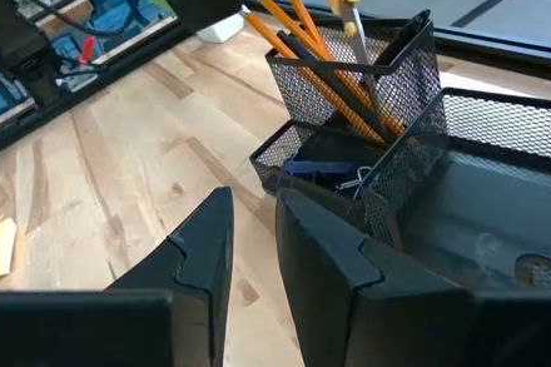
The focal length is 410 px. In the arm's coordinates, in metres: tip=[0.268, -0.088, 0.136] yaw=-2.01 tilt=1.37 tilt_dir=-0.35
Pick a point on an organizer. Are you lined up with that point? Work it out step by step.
Organizer: pixel (373, 123)
Where the gripper would land, going straight down: below the picture
Error right in the picture ≈ 0.057 m
Error up in the picture ≈ 0.165 m
Picture right, in the arm's axes = (cos(yaw), sin(yaw)) = (cos(-2.01), sin(-2.01)) = (-0.425, -0.905)
Picture up, in the arm's axes = (-sin(yaw), cos(yaw)) = (0.905, -0.425)
Move = error right × picture right + error up × picture up = 0.057 × (-0.425, -0.905) + 0.165 × (0.905, -0.425) = (0.125, -0.122) m
Target = tip + move = (0.268, -0.088) + (0.125, -0.122) = (0.393, -0.210) m
Distance to move = √(0.125² + (-0.122)²) = 0.175 m
Lined up (within 0.02 m)? 0.175 ≥ 0.02, so no
